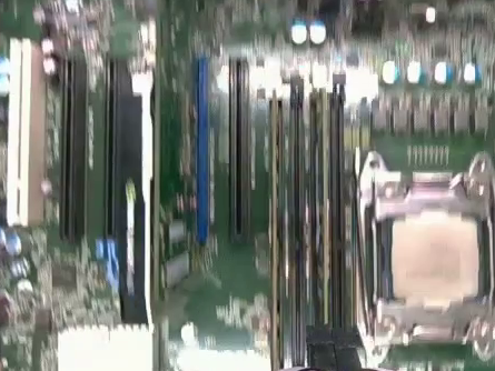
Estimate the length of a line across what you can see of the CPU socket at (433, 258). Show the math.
Actual size ~ 8.4 cm
Endpoints: (433, 172), (433, 342)
Size in pixels = 342 - 172 = 170 px
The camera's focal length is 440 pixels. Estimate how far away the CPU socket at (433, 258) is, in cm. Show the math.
Distance = focal length * actual size / size in pixels = 440 * 8.4 / 170 = 21.7 cm
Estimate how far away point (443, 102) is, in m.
0.225
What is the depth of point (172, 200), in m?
0.166
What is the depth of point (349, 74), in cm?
22.4
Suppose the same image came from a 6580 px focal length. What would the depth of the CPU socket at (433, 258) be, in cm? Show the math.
Distance = focal length * actual size / size in pixels = 6580 * 8.4 / 170 = 325.1 cm
